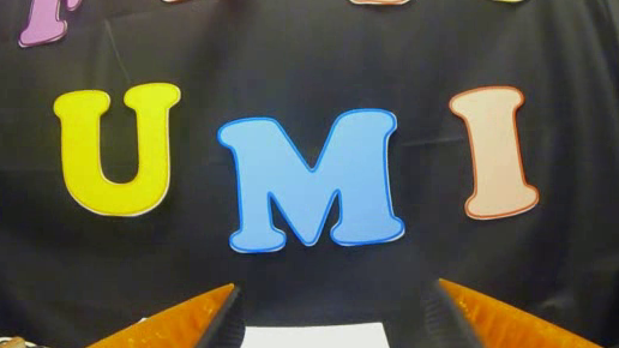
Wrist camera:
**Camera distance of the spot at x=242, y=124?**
That's 73.5 cm.

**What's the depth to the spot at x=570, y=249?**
Roughly 68.1 cm from the viewpoint.

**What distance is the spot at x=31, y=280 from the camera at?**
Around 75.0 cm.

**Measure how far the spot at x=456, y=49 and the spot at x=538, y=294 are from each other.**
Estimated: 62.2 cm.

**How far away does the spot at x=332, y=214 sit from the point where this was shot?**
Roughly 73.3 cm from the viewpoint.

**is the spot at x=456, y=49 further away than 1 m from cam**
Nope

